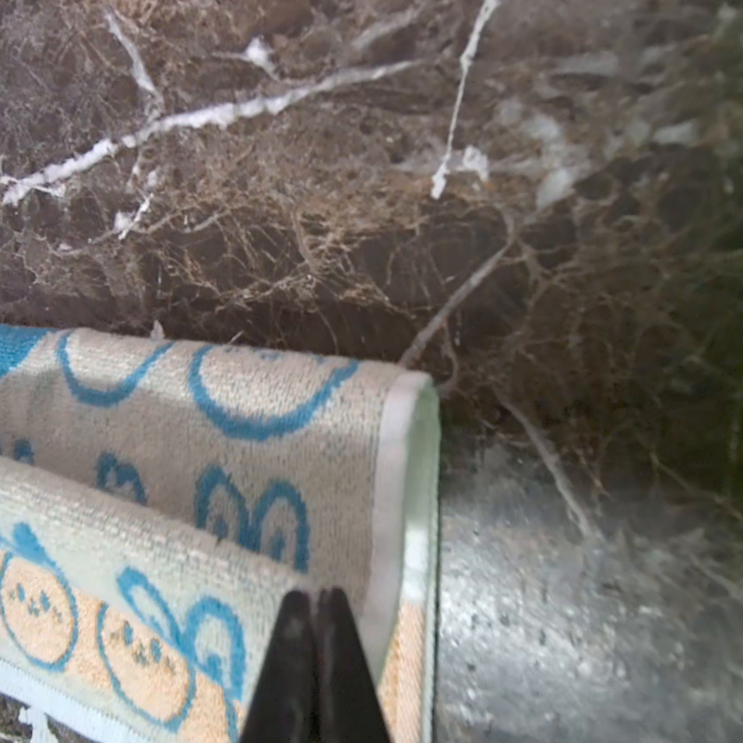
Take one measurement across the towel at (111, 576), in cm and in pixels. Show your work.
Physical size ≈ 14.4 cm
Edges: (98, 741), (130, 337)
Apparent size = √((130 − 98)² + (741 − 337)²) = 405 px
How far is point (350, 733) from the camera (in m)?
0.062
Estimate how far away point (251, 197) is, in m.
0.158
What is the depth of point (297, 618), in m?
0.083
